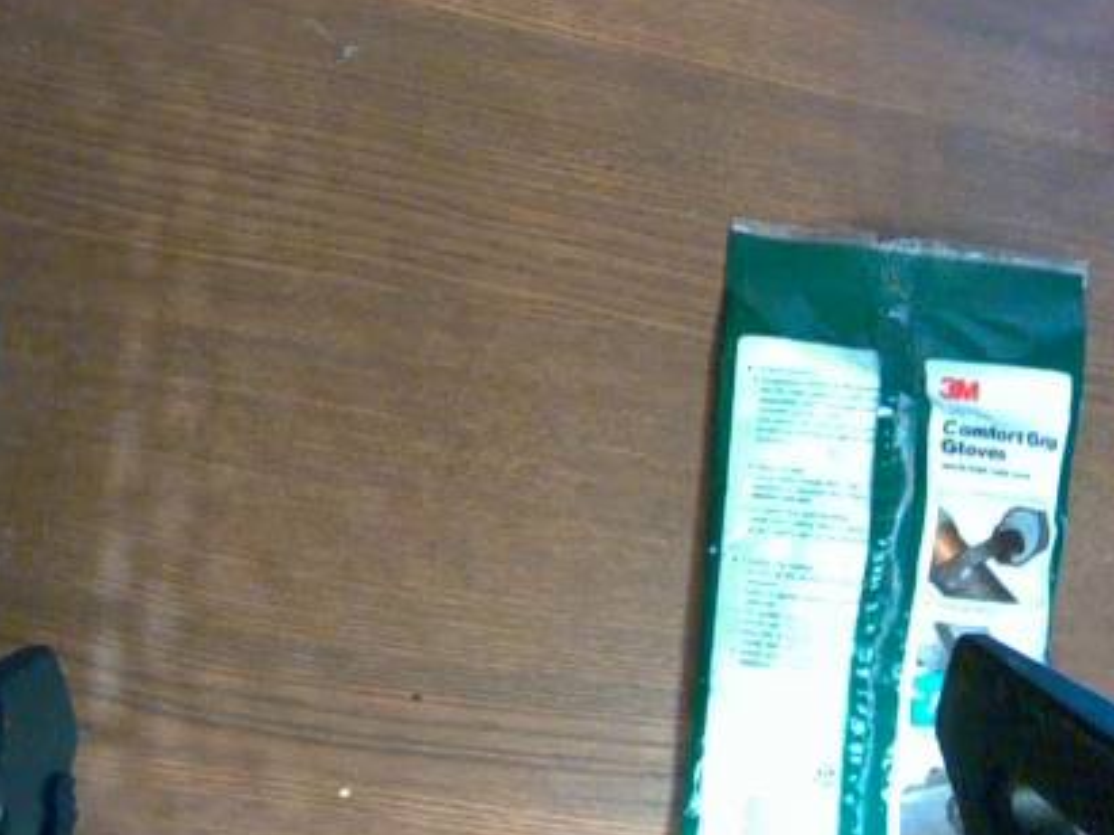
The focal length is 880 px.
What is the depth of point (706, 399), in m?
0.329
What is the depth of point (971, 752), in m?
0.089
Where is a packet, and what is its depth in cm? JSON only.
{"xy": [903, 345], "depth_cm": 32.8}
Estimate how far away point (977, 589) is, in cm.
31.5
